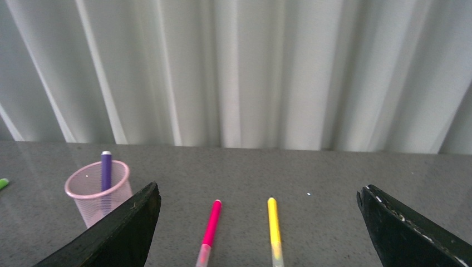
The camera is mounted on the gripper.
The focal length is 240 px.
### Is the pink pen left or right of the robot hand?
left

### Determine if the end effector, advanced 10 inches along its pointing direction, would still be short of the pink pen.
no

